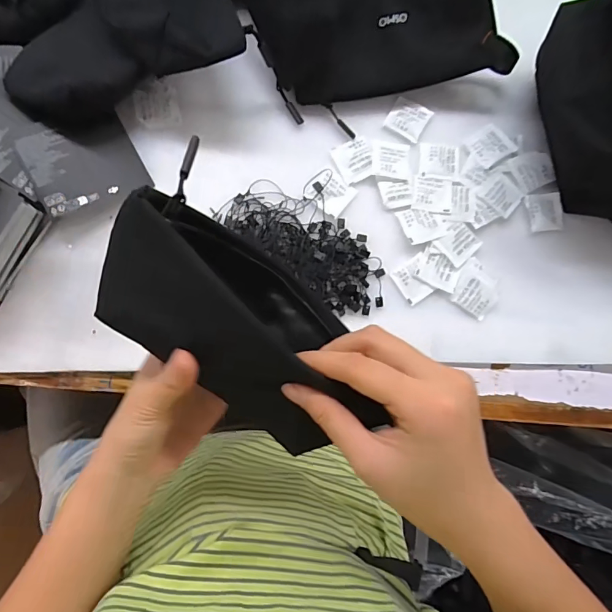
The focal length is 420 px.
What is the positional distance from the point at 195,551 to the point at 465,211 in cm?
39.2

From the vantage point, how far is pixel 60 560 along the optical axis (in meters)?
0.250

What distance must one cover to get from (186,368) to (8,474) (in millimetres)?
522

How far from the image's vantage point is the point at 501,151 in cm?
46.1

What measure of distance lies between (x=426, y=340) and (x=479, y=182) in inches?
6.83

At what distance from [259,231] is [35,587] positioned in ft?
1.069

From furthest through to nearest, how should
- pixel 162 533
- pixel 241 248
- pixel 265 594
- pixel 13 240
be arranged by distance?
pixel 13 240
pixel 162 533
pixel 265 594
pixel 241 248

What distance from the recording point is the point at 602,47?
39.0 centimetres

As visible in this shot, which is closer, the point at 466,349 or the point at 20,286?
the point at 20,286

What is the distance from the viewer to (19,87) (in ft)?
1.161

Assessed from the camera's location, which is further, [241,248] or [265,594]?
[265,594]

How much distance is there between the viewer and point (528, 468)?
635 mm

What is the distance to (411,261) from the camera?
17.01 inches

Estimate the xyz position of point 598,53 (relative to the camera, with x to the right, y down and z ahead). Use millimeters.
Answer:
(248, -215, 391)

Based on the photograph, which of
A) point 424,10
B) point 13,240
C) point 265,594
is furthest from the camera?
point 424,10

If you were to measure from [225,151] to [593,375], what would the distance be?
437mm

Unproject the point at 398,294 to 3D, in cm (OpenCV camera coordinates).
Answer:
(9.1, -1.1, 42.7)

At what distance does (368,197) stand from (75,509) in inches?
14.50

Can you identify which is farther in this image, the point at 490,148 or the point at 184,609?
the point at 490,148

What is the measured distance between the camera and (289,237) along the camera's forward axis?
1.361 ft

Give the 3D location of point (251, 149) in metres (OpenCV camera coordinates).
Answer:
(-0.057, -0.157, 0.428)

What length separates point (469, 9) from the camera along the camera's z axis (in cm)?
41.5

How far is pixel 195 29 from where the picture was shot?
1.155 ft
